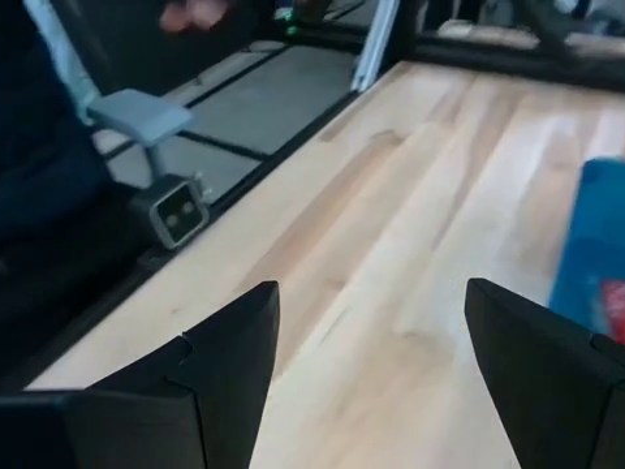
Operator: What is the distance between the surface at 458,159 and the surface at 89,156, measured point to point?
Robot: 22.1 inches
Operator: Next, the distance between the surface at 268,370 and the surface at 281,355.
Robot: 7.5 inches
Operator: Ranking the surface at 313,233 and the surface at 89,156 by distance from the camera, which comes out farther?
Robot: the surface at 89,156
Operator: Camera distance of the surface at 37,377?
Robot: 11.4 inches
